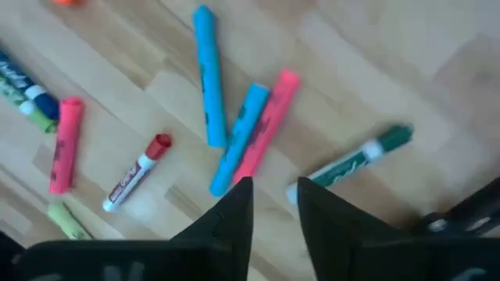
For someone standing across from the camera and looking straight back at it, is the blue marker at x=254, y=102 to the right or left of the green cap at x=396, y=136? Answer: Right
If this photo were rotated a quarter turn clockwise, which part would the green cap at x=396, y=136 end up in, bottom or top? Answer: Bottom
